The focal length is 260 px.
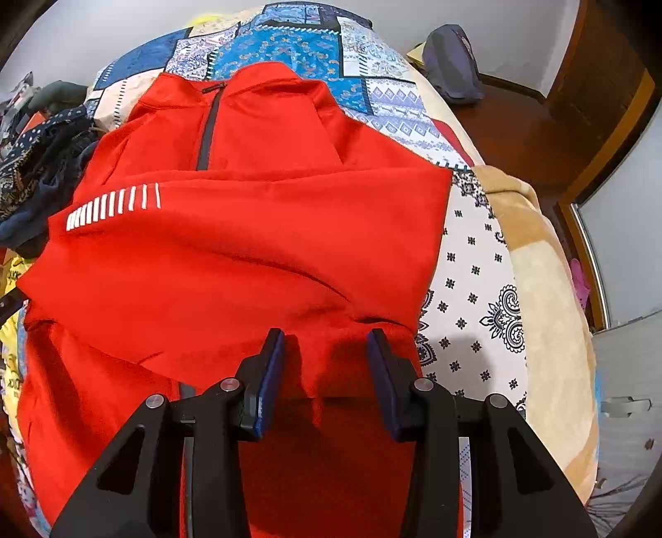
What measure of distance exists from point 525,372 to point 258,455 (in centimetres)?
16.7

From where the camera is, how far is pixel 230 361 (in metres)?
0.117

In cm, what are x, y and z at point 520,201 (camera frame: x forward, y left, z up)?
(19.1, -19.7, 7.2)

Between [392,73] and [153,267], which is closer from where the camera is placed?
[153,267]

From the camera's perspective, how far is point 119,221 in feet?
0.471

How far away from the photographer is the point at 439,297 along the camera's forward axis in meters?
0.155

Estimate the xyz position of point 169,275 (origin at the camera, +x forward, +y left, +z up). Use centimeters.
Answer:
(13.6, 9.3, -0.2)

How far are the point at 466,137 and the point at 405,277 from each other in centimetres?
30.9

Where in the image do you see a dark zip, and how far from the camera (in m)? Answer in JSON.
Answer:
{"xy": [209, 132], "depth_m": 0.205}

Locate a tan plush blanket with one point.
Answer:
[545, 289]

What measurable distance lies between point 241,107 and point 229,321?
214mm

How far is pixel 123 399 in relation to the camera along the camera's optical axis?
109 mm

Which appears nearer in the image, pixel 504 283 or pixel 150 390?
pixel 150 390

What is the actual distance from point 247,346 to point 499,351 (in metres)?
0.152

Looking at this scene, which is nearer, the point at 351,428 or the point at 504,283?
the point at 351,428

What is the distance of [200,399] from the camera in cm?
6.7

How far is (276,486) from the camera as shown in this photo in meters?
0.091

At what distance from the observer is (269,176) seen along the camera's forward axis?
0.561 ft

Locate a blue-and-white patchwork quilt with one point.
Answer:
[298,49]

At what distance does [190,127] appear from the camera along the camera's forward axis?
20.9 centimetres
